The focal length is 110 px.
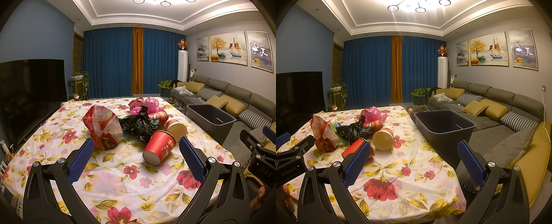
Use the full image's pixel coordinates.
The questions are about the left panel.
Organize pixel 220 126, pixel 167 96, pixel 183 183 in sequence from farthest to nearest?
pixel 167 96 > pixel 220 126 > pixel 183 183

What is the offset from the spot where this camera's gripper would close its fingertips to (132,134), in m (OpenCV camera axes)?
(-0.014, 0.051, 0.241)

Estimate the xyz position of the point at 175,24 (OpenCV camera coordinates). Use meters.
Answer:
(1.248, -2.765, 2.410)

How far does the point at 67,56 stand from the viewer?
1.796 meters

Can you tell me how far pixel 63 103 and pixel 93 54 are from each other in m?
2.889

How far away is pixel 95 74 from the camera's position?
308.7 centimetres

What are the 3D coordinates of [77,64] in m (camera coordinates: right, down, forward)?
(-1.761, -1.353, 2.528)

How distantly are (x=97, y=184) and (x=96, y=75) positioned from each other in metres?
3.412

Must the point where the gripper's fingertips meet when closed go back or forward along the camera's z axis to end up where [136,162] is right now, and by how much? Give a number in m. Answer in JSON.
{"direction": "forward", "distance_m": 0.123}

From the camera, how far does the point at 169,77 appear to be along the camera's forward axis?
3.455 metres

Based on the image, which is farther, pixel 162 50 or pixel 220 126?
pixel 162 50

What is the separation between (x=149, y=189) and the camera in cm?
17.6

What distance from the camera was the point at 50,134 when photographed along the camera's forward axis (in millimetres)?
339

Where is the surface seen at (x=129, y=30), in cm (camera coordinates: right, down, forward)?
(-22.9, -261.7, 272.6)

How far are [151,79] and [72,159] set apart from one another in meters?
3.550

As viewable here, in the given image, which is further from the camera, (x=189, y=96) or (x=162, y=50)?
(x=162, y=50)

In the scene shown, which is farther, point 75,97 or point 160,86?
point 75,97

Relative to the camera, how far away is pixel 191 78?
3158 mm

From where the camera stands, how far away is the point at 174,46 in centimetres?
305.9

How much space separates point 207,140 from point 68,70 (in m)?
2.708

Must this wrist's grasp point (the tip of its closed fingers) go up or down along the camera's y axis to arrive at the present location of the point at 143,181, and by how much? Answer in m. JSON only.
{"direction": "down", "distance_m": 0.128}

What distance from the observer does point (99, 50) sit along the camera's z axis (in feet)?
9.294

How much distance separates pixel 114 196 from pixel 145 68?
11.404ft

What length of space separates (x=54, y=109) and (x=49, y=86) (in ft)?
1.272

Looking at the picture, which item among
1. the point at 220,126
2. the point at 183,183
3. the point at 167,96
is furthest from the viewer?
the point at 167,96

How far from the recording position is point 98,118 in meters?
0.279

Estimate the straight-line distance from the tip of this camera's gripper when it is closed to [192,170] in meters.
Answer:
0.080
